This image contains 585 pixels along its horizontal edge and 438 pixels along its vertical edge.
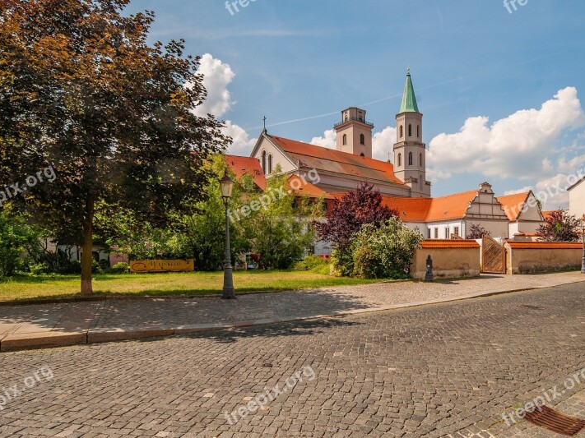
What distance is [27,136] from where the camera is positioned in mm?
8931

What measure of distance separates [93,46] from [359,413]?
36.7ft

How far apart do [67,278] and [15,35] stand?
11.1 meters

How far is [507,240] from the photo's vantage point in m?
22.7

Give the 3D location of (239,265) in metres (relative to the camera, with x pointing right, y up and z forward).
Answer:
(-3.75, -3.28, 25.64)

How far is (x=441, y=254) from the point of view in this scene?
18.5 meters

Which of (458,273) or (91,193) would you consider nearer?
(91,193)

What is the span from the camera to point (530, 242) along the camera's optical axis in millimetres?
22958

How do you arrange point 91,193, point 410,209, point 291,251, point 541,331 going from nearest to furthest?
point 541,331 < point 91,193 < point 291,251 < point 410,209

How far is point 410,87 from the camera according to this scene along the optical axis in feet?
257

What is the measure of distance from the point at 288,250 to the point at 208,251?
549cm

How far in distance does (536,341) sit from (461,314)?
2890 mm

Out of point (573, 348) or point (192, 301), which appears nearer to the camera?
point (573, 348)

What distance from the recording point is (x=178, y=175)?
10.8 metres

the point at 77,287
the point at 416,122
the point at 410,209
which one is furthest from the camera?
the point at 416,122

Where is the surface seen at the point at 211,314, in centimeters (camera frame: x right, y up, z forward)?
(-208, -246, 944)

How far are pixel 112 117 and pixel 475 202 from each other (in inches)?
1890

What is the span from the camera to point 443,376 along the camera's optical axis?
510 cm

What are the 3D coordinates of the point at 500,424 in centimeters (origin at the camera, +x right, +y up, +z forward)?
(219, -216, 386)

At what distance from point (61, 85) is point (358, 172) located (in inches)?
2389

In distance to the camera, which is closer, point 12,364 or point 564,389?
point 564,389

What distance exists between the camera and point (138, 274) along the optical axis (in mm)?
19908

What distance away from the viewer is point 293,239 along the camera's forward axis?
25532 mm
